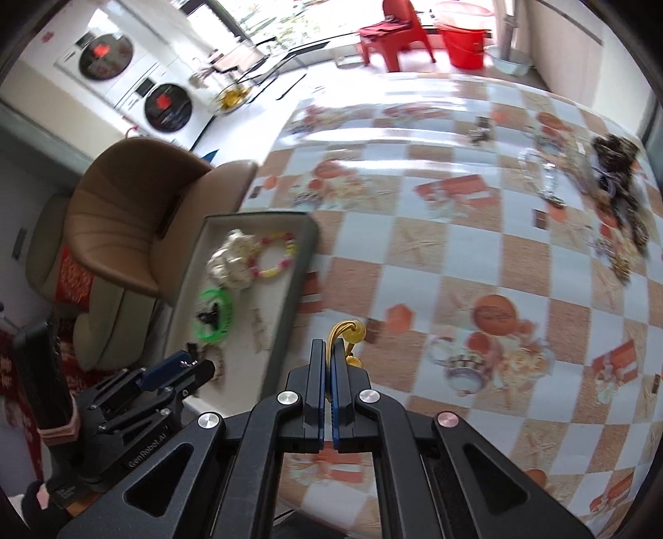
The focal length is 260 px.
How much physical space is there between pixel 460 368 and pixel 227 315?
298 mm

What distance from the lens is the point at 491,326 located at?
21.6cm

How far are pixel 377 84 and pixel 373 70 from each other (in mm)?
1407

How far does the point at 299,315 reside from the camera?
308 millimetres

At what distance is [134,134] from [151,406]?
181.6 centimetres

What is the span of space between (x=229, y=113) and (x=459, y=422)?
8.424ft

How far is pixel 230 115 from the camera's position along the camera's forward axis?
181.1cm

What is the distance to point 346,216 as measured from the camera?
32.4cm

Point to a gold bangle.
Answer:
(346, 334)

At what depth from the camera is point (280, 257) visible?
0.338 m

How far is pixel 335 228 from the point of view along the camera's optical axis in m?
0.325

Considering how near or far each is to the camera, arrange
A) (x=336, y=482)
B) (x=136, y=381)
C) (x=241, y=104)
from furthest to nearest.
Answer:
(x=241, y=104)
(x=336, y=482)
(x=136, y=381)

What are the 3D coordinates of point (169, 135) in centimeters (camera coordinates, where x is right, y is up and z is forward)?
(-132.5, 125.7, 161.1)

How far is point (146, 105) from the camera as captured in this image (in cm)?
128.7

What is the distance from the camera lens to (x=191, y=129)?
1.767 metres

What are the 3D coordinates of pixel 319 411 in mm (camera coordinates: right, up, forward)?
(-2, -43, 78)

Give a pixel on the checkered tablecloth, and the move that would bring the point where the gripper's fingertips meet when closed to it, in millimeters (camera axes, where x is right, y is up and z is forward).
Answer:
(456, 232), offset (149, 93, 129)

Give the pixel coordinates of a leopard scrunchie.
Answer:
[613, 154]

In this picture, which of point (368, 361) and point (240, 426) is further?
point (368, 361)

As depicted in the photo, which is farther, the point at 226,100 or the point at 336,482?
the point at 226,100
